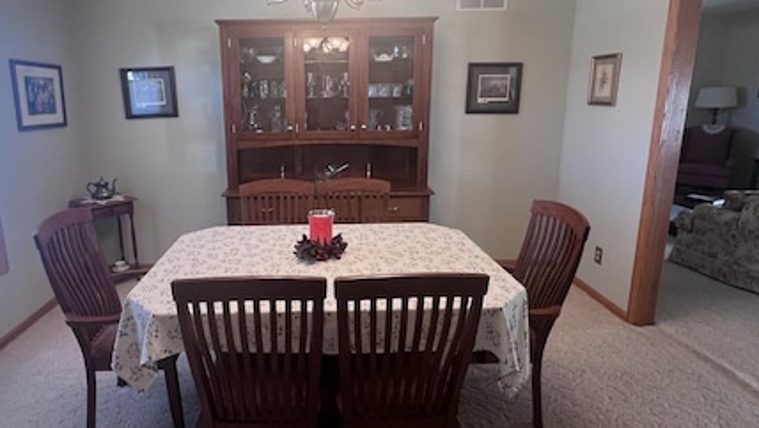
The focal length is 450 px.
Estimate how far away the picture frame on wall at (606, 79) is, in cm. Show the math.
Edge pixels: (607, 53), (602, 106)
Actual span: about 36.2 cm
Apparent span = sqrt((607 - 602)^2 + (106 - 53)^2) = 53 px
Distance = focal length * actual span / apparent span = 450 * 36.2 / 53 = 307.4 cm
